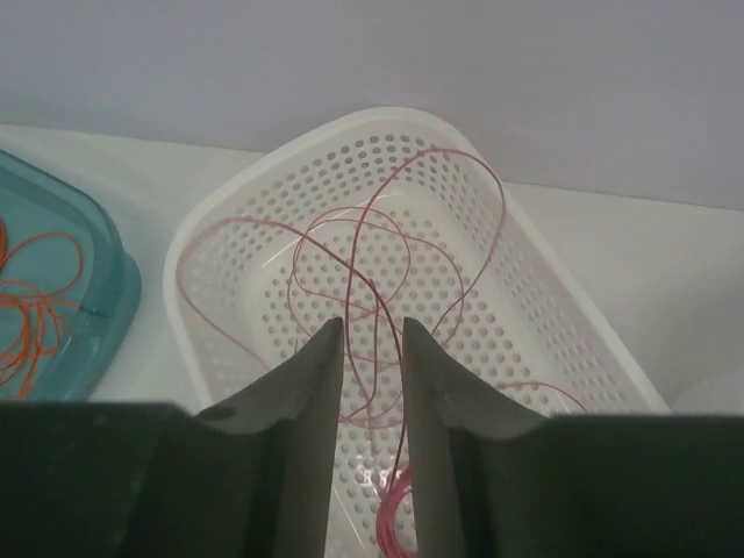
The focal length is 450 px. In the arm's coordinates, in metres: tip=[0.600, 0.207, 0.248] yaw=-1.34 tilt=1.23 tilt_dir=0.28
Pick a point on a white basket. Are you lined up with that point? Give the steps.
White basket: at (530, 328)
Where the gripper would land if lowered vertically: (413, 400)
Gap right in the image ≈ 0.092 m
Gap up in the image ≈ 0.050 m
Image right, in the arm's axes = (cos(yaw), sin(yaw)) = (cos(-1.34), sin(-1.34)) = (0.229, -0.973)
Image up, in the arm's axes = (-sin(yaw), cos(yaw)) = (0.973, 0.229)
Move = gap right × image right + gap up × image up = 0.092 × (0.229, -0.973) + 0.050 × (0.973, 0.229) = (0.070, -0.078) m
Goal = tip + move = (0.600, 0.207) + (0.070, -0.078) = (0.670, 0.129) m
Distance to move = √(0.070² + (-0.078)²) = 0.105 m
Lined up (within 0.02 m)? 0.105 ≥ 0.02, so no
